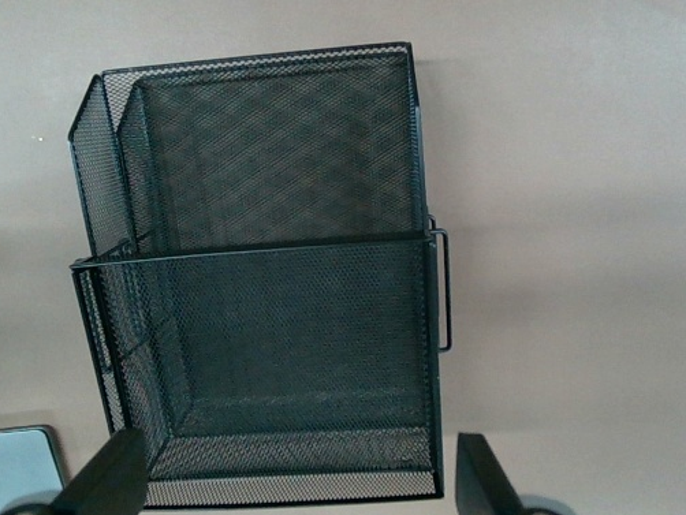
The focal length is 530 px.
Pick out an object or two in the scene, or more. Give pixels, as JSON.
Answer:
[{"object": "two-tier mesh basket", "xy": [284, 333]}]

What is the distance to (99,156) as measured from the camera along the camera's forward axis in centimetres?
39.7

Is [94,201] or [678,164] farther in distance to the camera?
[678,164]

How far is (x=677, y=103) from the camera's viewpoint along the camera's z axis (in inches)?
18.17

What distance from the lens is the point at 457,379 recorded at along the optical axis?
53.4 centimetres

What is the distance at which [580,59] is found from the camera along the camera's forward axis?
45.6 cm

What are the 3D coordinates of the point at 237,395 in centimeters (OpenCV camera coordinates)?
(-10.9, 14.1, 54.2)

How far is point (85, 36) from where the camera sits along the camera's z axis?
469 mm

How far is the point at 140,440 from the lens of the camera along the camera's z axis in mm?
146

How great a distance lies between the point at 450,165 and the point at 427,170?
21 mm

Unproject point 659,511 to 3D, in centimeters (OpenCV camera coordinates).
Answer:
(33.8, 27.2, 56.3)

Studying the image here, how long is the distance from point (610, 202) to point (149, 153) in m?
0.428

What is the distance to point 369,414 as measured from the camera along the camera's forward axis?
520 millimetres

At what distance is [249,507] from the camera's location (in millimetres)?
400

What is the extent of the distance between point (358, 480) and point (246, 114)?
12.89 inches

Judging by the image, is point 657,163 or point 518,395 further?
point 518,395

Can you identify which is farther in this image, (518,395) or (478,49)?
(518,395)

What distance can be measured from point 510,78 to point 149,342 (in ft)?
1.286
